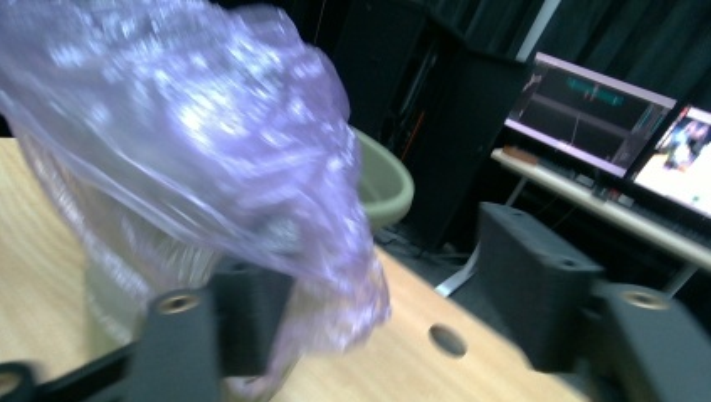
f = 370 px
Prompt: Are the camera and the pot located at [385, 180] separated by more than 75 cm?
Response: No.

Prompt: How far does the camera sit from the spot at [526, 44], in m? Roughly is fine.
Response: 1.89

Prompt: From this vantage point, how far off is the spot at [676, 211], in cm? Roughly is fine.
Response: 157

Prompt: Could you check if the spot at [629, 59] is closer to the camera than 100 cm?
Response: No.

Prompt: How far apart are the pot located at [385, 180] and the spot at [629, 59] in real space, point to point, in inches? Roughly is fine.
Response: 77

